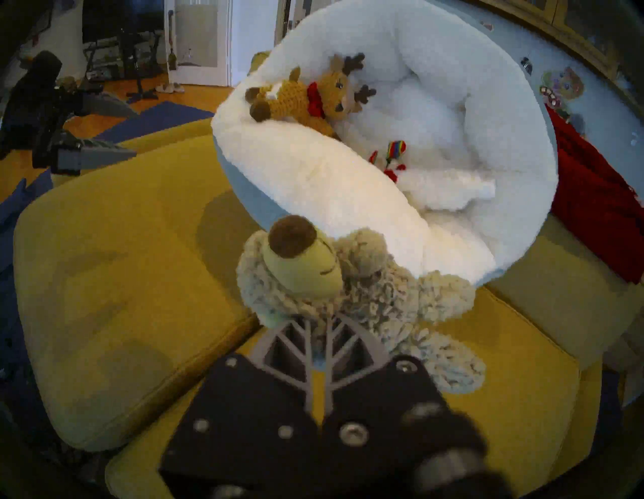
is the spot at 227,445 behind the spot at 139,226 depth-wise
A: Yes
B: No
B

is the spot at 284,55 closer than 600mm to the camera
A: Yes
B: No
A

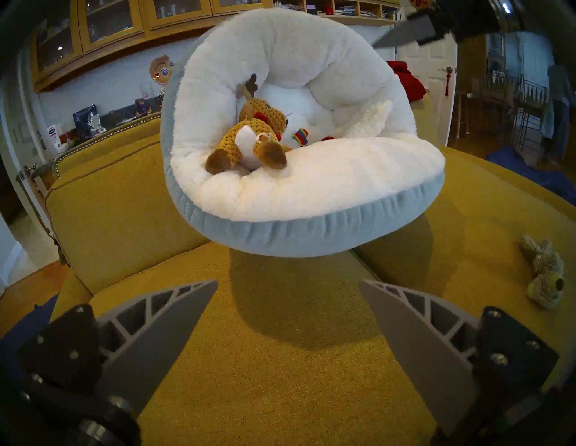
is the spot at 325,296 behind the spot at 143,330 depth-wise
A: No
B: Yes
B

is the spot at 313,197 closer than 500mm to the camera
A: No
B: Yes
B

